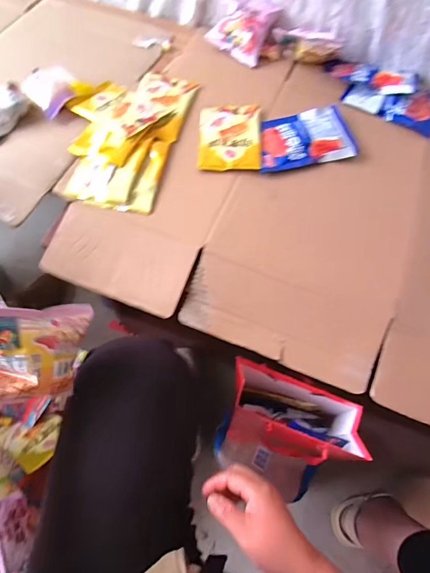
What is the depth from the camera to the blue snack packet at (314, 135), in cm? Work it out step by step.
Edge pixels: (261, 159), (356, 141)
Real span across the line of sight: about 16.5 cm
Span in pixels = sqrt((356 - 261)^2 + (159 - 141)^2) = 97 px
Focal length: about 360 px
Distance from the camera = focal length * real span / span in pixels = 360 * 16.5 / 97 = 61.2 cm
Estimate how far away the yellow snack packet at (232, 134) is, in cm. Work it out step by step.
Edge pixels: (229, 106), (229, 171)
Real span across the line of sight: about 11.3 cm
Span in pixels = 171 - 106 = 65 px
Distance from the camera = focal length * real span / span in pixels = 360 * 11.3 / 65 = 62.6 cm
